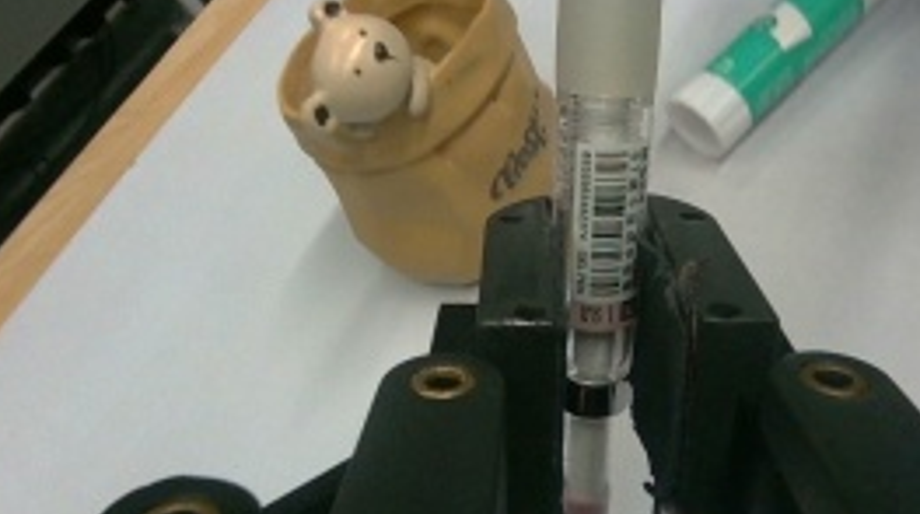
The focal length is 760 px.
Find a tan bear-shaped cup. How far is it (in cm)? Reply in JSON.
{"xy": [421, 106], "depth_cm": 20.5}
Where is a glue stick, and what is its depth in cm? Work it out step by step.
Position in the image: (760, 68)
Endpoints: (770, 13), (816, 62)
Size in pixels = √((816 - 770)² + (62 - 13)²) = 67 px
Real size ≈ 2.2 cm
Distance from the camera = focal length · real size / size in pixels = 760 · 2.2 / 67 = 25.0 cm
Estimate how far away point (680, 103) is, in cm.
24.4
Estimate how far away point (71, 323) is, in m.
0.336
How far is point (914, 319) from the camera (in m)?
0.200
